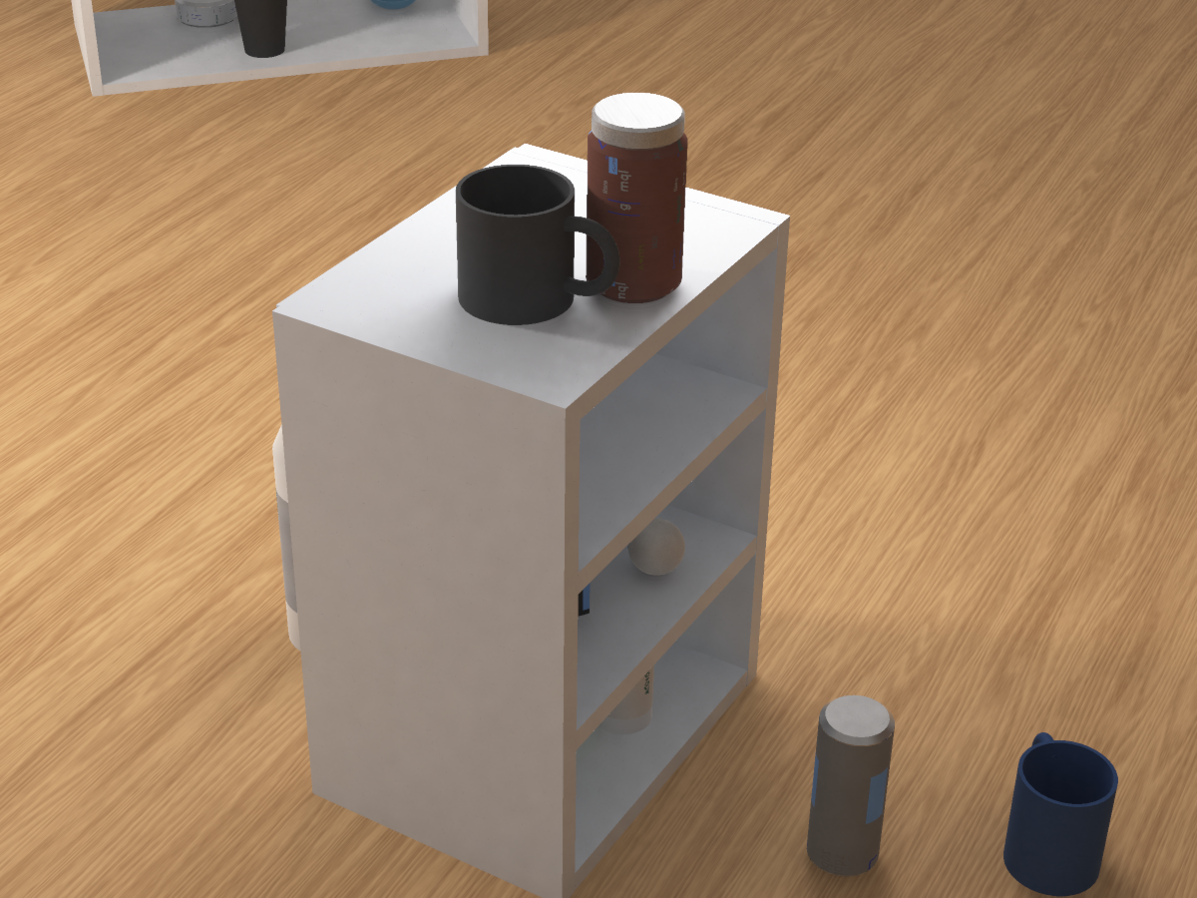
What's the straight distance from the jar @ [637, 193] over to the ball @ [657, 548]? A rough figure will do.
About 1 ft apart.

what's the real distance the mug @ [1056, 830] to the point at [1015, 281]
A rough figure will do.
The distance is about 3 ft.

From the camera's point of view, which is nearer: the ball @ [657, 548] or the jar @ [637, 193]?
The jar is closer to the camera.

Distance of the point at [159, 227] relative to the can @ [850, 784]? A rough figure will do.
Roughly 4 ft.

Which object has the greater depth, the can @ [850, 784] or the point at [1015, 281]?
the point at [1015, 281]

